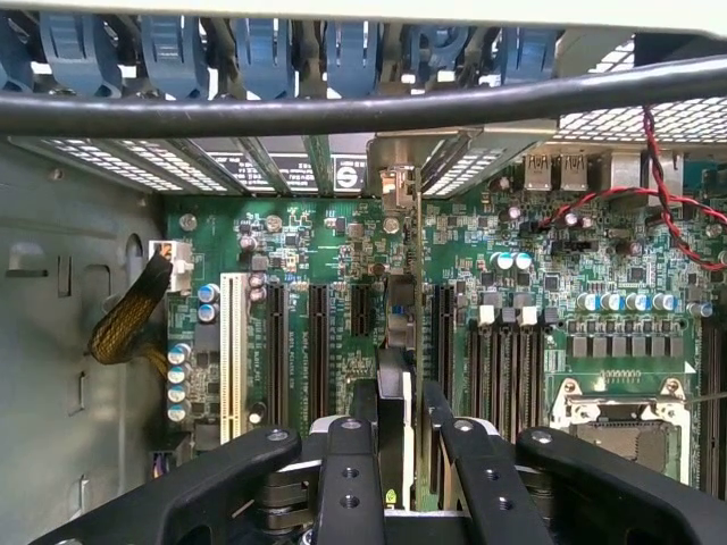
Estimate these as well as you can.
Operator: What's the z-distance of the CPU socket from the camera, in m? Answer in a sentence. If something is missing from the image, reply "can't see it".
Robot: I'd say 0.229 m.
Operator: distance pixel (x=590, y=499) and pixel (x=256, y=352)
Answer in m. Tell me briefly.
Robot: Around 0.163 m.
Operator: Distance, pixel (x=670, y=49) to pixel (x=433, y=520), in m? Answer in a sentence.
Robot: It comes to 0.104 m.
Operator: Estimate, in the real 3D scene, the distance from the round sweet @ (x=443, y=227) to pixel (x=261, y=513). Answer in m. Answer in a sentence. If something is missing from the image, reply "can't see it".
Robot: can't see it
